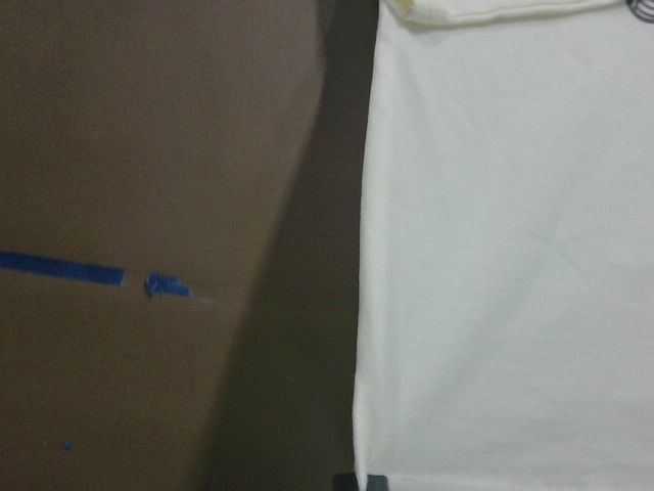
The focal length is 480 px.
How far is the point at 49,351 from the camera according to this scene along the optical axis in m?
0.258

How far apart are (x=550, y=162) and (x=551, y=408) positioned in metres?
0.141

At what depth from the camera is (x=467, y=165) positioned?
0.269m

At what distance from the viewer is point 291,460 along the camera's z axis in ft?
0.892

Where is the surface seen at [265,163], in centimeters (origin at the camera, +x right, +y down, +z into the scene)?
(-3.4, -4.7, 26.2)

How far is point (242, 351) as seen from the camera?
0.873ft

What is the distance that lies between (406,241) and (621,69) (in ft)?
0.509

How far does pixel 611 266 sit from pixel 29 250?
32.5 cm

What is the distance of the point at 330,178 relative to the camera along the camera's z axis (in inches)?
10.43

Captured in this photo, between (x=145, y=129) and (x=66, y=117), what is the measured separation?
1.62 inches

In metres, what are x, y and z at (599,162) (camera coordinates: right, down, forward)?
(0.153, -0.049, 0.267)

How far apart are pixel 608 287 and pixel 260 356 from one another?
20.4 centimetres

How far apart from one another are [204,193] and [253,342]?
87mm

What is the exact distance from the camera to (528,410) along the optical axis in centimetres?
27.1

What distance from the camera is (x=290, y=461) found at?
272mm

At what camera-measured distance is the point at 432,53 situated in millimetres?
264

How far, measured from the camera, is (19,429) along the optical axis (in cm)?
26.0

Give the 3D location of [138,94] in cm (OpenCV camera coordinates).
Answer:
(-10.1, -8.2, 25.5)
